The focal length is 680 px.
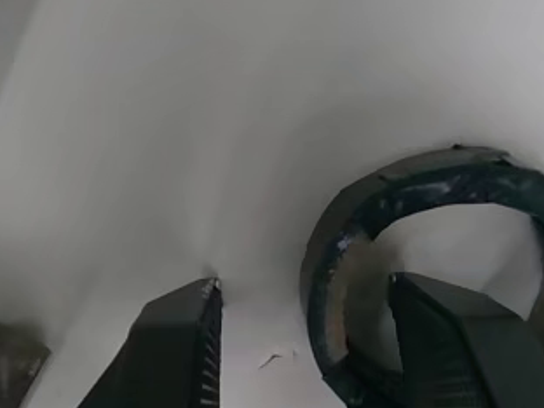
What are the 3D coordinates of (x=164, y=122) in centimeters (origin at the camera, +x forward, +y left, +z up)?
(9.1, 1.4, 1.1)

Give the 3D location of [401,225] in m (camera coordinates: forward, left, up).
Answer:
(0.097, -0.018, -0.003)

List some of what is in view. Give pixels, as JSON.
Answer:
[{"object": "dark tape roll", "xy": [454, 276]}]

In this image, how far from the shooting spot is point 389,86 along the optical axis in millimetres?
91

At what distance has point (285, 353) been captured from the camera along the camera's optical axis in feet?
0.331

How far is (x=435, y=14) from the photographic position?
0.089 meters

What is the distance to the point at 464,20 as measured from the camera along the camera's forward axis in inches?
3.52

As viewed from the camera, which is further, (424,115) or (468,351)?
(424,115)

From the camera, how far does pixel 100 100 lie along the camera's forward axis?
0.089 meters

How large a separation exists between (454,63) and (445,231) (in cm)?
2.3

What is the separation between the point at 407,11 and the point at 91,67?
4.1 centimetres

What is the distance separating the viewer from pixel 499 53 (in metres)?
0.091

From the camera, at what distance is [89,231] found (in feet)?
0.312

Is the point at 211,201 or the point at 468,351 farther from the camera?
the point at 211,201

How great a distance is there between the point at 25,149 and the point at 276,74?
0.035 meters

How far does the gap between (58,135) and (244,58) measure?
2.7 centimetres

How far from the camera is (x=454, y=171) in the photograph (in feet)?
0.287
